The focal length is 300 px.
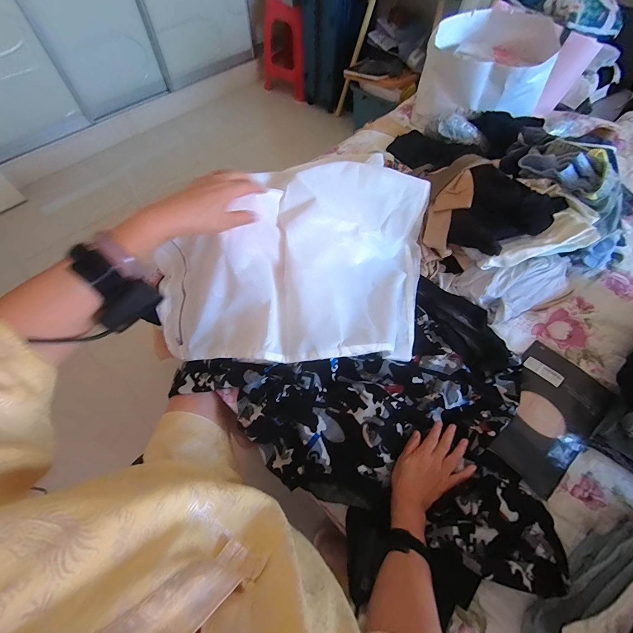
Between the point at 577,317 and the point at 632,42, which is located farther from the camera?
the point at 632,42

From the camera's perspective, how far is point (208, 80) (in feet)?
6.157

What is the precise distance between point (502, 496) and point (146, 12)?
2447 mm

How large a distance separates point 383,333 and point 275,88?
2.130 m

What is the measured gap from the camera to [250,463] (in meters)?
1.030

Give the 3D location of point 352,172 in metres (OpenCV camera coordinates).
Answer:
(0.084, -0.330, 0.691)

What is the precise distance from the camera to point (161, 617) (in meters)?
0.196

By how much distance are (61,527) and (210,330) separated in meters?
0.419

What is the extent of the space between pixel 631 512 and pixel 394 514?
41.6 centimetres

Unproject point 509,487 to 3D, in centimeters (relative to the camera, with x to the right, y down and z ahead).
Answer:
(31.2, 27.6, 48.6)

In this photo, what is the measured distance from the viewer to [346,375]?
602mm

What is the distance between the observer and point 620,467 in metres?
0.545

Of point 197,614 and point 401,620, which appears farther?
point 401,620

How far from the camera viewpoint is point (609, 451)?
55.4cm

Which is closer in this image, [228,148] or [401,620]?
[401,620]

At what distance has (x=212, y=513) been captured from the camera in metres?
0.300

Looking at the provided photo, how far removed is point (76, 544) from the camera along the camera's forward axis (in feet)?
0.625

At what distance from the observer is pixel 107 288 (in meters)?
0.338

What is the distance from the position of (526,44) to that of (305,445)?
1317mm

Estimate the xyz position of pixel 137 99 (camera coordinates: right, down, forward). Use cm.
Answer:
(-100.1, -121.4, 168.2)

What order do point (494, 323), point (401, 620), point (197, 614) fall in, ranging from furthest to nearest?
point (494, 323) → point (401, 620) → point (197, 614)

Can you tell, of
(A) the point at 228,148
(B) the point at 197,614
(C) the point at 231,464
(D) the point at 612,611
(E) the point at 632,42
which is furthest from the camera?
(A) the point at 228,148

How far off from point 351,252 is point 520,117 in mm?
807
